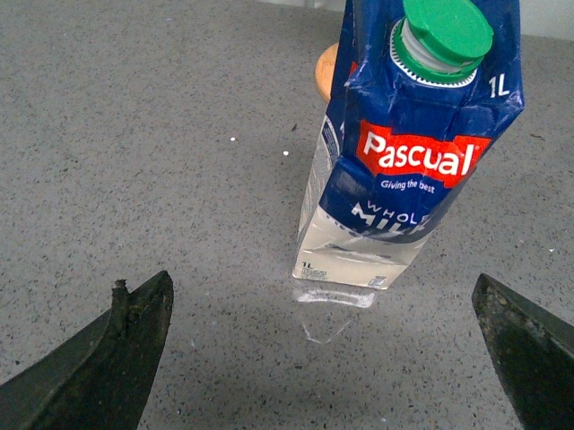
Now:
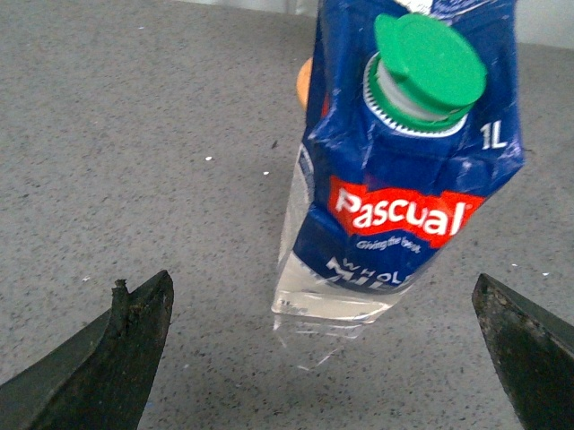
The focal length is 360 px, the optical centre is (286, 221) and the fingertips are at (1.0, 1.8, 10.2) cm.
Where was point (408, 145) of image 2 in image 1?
[426, 95]
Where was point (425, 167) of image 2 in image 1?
[440, 115]
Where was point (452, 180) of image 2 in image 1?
[463, 126]
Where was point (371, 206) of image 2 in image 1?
[394, 149]
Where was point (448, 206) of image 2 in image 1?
[460, 149]
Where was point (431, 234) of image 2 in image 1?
[445, 174]
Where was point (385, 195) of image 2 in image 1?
[405, 140]
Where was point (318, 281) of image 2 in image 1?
[342, 231]
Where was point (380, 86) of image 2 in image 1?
[404, 44]
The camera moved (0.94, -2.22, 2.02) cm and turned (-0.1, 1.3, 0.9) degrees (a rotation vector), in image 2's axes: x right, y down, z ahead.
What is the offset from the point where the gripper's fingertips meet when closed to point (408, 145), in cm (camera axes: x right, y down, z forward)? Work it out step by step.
In image 1: (426, 95)
Lens distortion: small
With the camera's turn undone = (426, 95) rotated by (0.1, -1.3, -0.9) degrees = (415, 93)
Shift in y = 93 - 145 = -52 px
Pixels from centre = 93 - 221 = -128 px
Depth = (focal length * move down - pixels from centre * move ahead) / shift = (360 * (-2.22) - (-128) * 2.02) / (-52) = (-799.2 - (-258.56)) / (-52) = -540.64 / (-52) = 10.4 cm
Right of the camera = (x - centre x) * depth / focal length = (408 - 286) * 10.4 / 360 = 3.5 cm
Down from the camera = (y - centre y) * depth / focal length = (145 - 221) * 10.4 / 360 = -2.2 cm
From the fingertips = (right, down, depth) - fingertips = (3.5, -2.2, 10.4) - (1.0, 1.8, 10.2) = (2.5, -4.0, 0.2) cm
Between the fingers? no
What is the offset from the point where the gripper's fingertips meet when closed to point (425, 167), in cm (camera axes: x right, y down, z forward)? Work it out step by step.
In image 1: (440, 115)
Lens distortion: small
With the camera's turn undone = (440, 115) rotated by (0.1, -1.3, -0.9) degrees = (429, 113)
Shift in y = 113 - 167 = -54 px
Pixels from centre = 113 - 221 = -108 px
Depth = (focal length * move down - pixels from centre * move ahead) / shift = (360 * (-2.22) - (-108) * 2.02) / (-54) = (-799.2 - (-218.16)) / (-54) = -581.04 / (-54) = 10.8 cm
Right of the camera = (x - centre x) * depth / focal length = (425 - 286) * 10.8 / 360 = 4.2 cm
Down from the camera = (y - centre y) * depth / focal length = (167 - 221) * 10.8 / 360 = -1.6 cm
From the fingertips = (right, down, depth) - fingertips = (4.2, -1.6, 10.8) - (1.0, 1.8, 10.2) = (3.2, -3.4, 0.6) cm
Between the fingers? no
